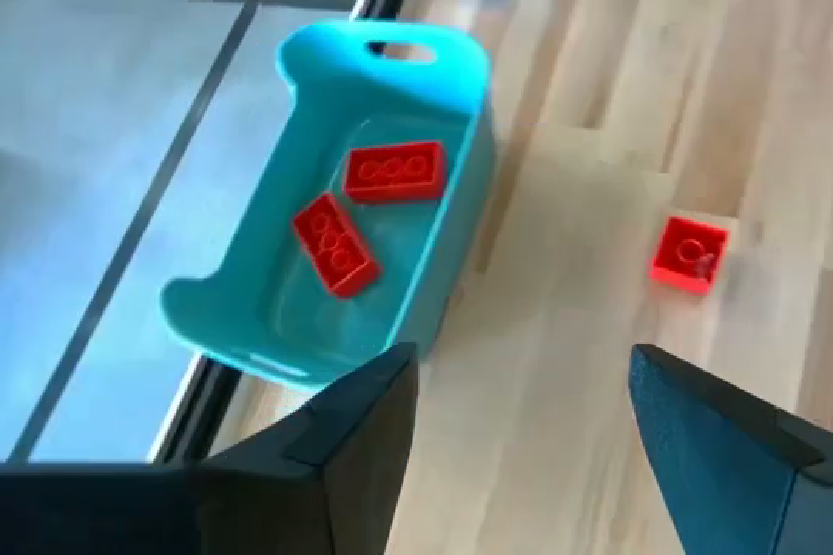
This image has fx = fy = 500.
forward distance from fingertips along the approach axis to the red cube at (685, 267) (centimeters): 15.0
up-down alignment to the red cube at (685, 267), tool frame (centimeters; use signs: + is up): -2.6
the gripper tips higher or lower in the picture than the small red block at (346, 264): lower
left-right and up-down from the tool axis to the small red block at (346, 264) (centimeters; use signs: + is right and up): [-9.8, -3.9]
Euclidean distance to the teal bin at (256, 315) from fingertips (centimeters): 26.2
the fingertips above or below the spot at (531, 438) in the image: above
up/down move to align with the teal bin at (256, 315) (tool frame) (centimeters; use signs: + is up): -7.3
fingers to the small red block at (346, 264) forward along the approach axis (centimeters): 19.4
